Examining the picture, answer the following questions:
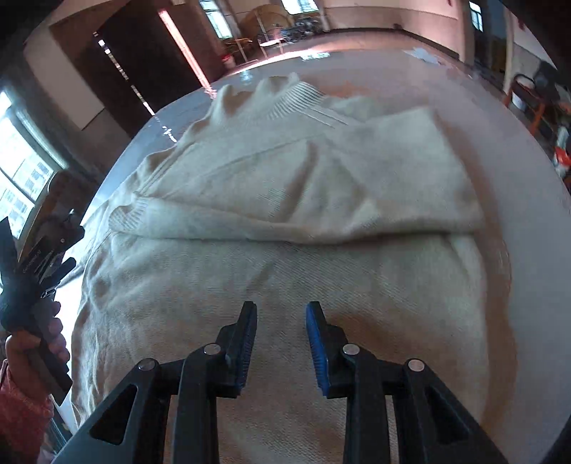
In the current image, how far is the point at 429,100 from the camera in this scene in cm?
21.0

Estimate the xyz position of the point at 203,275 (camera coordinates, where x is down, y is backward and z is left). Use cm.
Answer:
(2.1, -16.6, 6.1)

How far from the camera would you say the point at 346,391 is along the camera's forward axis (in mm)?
64

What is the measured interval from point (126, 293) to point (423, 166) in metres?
0.296

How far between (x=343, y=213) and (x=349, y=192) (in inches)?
0.83

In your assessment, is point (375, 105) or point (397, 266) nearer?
point (397, 266)

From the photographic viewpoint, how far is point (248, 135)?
24.5 cm

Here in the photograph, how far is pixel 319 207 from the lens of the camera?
16.1cm

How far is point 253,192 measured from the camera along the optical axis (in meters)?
0.189

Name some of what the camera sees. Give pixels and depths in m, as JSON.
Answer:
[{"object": "folded sleeve", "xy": [321, 200], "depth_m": 0.164}]

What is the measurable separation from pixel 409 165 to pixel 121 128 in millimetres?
2722

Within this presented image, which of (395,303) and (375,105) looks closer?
(395,303)

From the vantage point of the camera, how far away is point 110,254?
217 millimetres

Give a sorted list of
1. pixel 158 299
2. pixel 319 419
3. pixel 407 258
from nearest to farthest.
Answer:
pixel 319 419 → pixel 407 258 → pixel 158 299

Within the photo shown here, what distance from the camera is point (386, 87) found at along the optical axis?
0.255 meters

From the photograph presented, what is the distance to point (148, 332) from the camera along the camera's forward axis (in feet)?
0.482

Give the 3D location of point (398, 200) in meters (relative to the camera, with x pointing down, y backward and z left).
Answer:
(-0.035, -0.141, -0.085)

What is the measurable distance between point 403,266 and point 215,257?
140 millimetres
